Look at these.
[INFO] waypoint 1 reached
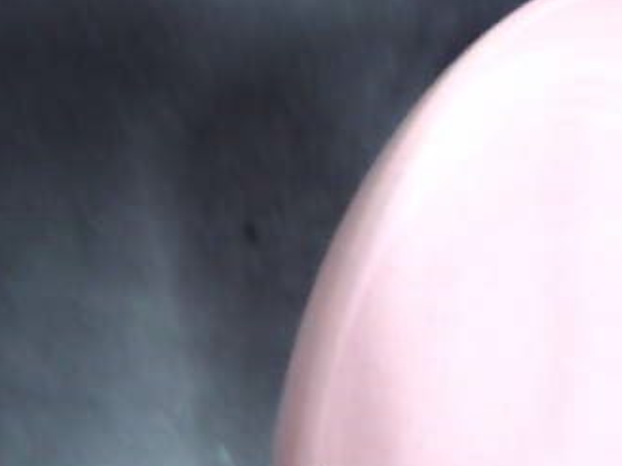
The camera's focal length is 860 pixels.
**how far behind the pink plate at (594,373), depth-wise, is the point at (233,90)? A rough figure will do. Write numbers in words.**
eighty-six millimetres

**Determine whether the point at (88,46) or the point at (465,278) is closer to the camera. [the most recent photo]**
the point at (465,278)

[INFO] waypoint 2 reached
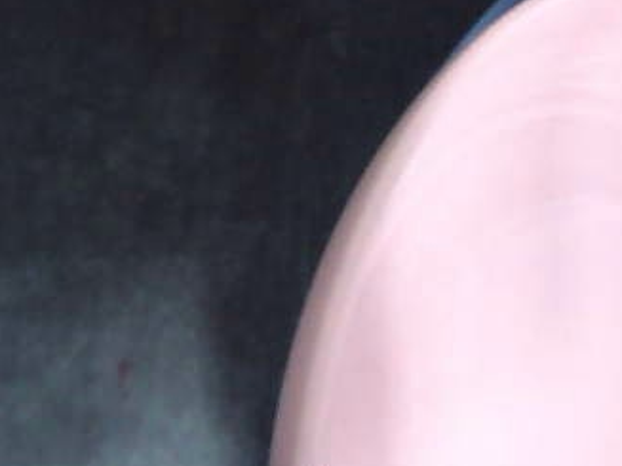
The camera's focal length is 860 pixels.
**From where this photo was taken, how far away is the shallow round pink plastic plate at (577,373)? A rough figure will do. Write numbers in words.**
one hundred seventy-two millimetres

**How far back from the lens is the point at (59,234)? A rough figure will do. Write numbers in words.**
one hundred sixty-five millimetres

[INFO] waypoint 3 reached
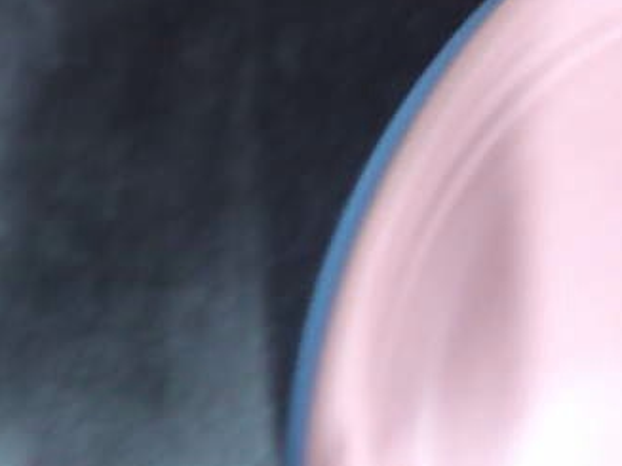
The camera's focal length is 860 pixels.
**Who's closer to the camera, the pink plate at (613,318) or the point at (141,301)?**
the point at (141,301)

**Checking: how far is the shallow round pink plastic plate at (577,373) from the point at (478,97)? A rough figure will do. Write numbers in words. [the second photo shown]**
sixty millimetres

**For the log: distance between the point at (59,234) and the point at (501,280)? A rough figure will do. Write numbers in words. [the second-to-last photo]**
eighty-five millimetres

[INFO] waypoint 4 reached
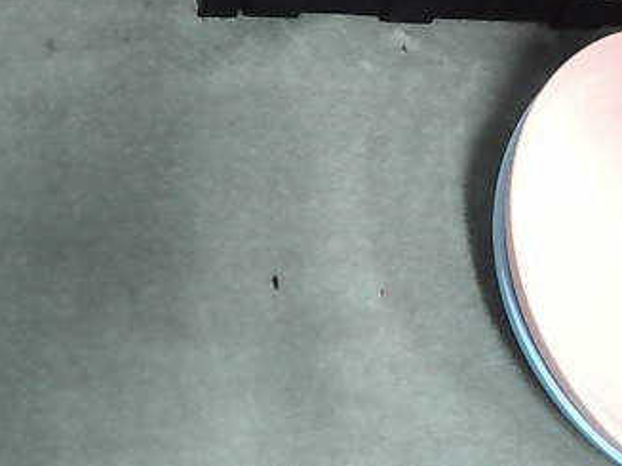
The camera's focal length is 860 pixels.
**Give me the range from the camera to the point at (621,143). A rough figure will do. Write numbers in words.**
three hundred eighty-eight millimetres

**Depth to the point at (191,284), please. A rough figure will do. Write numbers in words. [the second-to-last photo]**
one hundred forty-five millimetres

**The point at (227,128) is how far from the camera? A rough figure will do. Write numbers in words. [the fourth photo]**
three hundred forty millimetres

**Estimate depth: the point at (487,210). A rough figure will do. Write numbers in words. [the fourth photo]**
three hundred sixty-two millimetres

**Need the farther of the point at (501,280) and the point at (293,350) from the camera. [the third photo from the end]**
the point at (501,280)

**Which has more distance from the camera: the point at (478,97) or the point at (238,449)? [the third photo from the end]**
the point at (238,449)

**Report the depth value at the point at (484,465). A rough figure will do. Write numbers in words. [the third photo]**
one hundred fifty-eight millimetres

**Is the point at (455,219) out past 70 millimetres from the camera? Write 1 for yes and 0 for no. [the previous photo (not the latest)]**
1

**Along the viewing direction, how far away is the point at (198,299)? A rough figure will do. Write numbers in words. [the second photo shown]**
one hundred seventy-six millimetres

